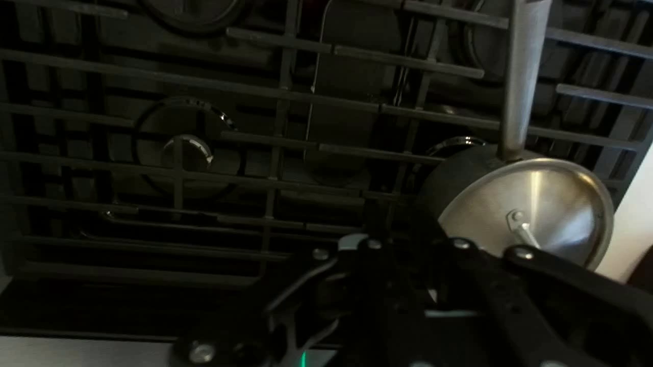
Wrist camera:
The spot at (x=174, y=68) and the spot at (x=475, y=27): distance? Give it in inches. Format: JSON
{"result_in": 12.3}
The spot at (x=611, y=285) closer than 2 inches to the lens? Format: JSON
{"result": false}
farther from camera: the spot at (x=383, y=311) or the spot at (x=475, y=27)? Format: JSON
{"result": "spot at (x=475, y=27)"}
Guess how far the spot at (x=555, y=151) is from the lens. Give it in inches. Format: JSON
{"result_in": 17.3}
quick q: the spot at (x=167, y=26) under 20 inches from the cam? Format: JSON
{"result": true}
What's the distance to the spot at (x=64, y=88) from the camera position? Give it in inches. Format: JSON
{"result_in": 15.3}
